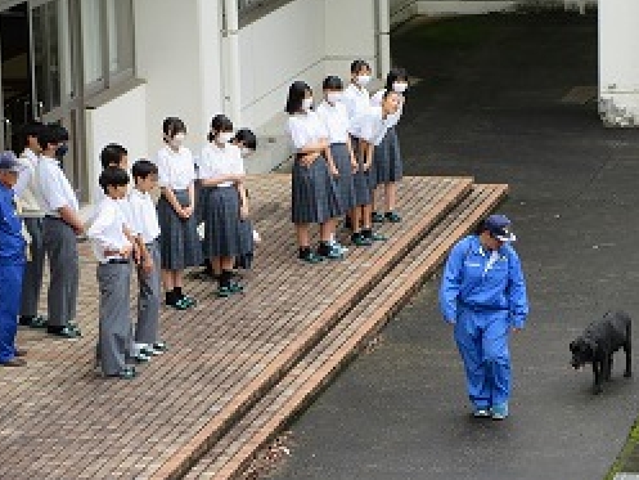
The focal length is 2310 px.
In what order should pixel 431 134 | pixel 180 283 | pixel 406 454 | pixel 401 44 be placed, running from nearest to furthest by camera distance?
pixel 406 454, pixel 180 283, pixel 431 134, pixel 401 44

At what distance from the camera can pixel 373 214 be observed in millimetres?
22933

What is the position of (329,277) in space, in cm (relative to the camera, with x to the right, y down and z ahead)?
(9, 34, 2084)

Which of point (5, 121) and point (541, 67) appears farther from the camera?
point (541, 67)

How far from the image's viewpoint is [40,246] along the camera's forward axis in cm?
1891

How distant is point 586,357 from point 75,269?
4333 millimetres

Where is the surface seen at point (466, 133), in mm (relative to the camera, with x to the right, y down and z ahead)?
(1775, -1292, 27935)

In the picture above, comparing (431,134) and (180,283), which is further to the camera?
(431,134)

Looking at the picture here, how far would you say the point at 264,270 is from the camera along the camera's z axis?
21103 mm

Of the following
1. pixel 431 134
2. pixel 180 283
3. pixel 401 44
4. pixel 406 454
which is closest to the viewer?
pixel 406 454

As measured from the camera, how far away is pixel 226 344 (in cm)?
1881

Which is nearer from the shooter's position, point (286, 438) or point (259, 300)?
point (286, 438)

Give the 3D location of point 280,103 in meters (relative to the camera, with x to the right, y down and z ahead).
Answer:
(-0.46, -1.61, 27.35)

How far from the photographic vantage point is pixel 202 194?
20.1 meters

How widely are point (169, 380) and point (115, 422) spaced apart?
1106mm

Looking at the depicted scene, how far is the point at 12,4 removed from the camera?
21.2m

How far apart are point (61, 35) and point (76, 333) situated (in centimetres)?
443

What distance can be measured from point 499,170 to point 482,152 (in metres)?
0.95

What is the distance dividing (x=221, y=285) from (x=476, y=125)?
28.6 ft

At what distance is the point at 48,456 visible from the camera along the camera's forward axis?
16.1 m

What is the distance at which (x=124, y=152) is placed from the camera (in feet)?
59.5

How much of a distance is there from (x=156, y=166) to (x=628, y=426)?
169 inches

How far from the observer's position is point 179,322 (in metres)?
19.5
